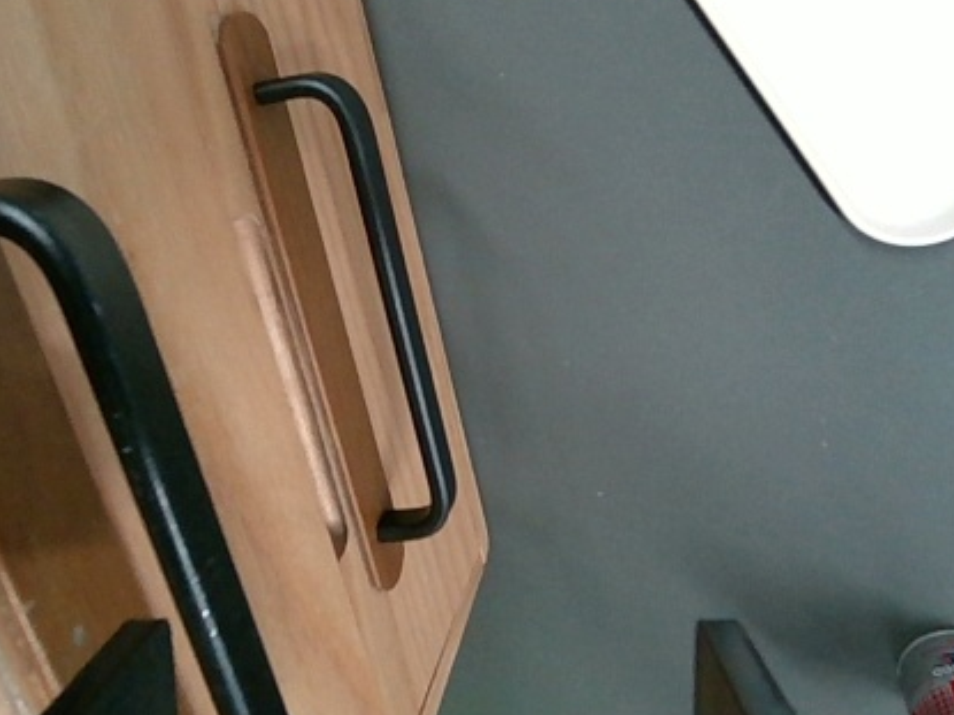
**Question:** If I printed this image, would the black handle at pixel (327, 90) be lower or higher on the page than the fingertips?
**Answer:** higher

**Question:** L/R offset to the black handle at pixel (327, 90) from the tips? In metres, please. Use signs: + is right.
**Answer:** -0.04

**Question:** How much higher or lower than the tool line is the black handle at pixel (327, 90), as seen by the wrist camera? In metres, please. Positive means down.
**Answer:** -0.11

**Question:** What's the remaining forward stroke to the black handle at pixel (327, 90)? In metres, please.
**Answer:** 0.14

